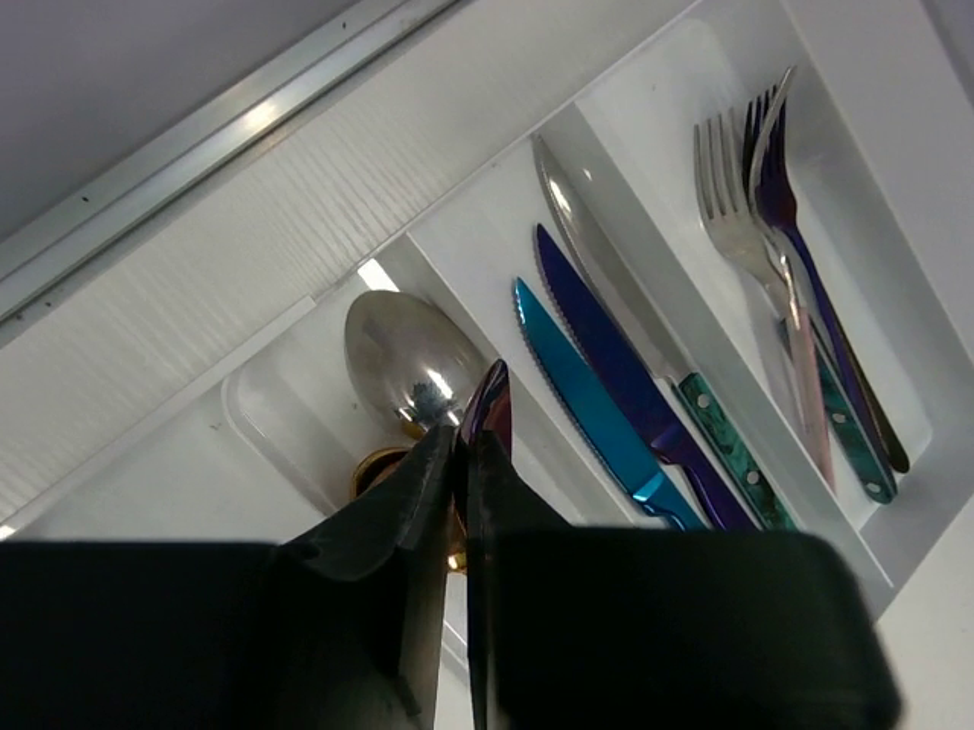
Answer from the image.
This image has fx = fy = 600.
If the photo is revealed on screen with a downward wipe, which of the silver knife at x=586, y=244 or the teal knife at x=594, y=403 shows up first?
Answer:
the silver knife
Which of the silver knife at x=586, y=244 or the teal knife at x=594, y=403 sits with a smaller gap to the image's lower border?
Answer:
the teal knife
